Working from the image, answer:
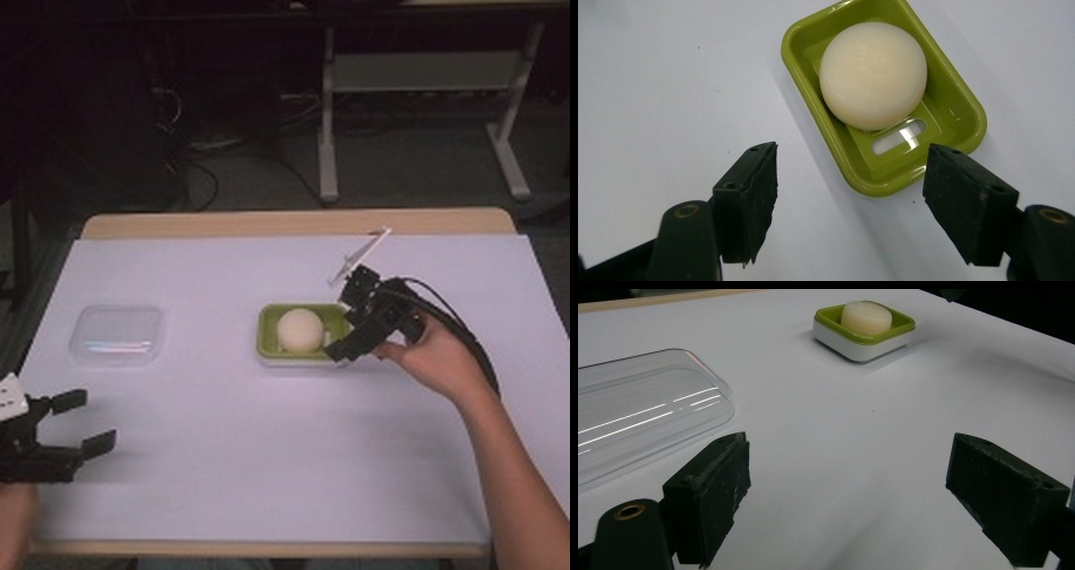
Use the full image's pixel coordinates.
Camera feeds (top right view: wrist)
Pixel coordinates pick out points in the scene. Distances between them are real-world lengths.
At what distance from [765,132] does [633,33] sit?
0.516ft

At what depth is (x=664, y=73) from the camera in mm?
212

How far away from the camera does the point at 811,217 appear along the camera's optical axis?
175 mm

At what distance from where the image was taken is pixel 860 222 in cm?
17.2

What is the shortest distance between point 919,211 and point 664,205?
0.596 feet

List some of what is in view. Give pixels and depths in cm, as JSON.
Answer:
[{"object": "soap", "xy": [871, 76], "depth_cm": 14.7}]

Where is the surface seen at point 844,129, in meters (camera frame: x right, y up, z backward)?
(0.013, 0.008, -0.178)

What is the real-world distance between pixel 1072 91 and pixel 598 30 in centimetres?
39.0

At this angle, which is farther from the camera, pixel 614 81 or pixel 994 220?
pixel 614 81

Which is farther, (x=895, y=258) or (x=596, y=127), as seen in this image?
(x=596, y=127)

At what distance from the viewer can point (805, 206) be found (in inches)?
6.98

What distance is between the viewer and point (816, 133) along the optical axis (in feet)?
0.621

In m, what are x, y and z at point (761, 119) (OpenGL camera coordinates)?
(-0.049, 0.016, -0.195)

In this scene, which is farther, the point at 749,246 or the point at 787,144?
the point at 787,144

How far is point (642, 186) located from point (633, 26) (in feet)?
0.479

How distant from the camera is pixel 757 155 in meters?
0.087

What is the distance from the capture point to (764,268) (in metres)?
0.169

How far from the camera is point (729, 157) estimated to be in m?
0.190
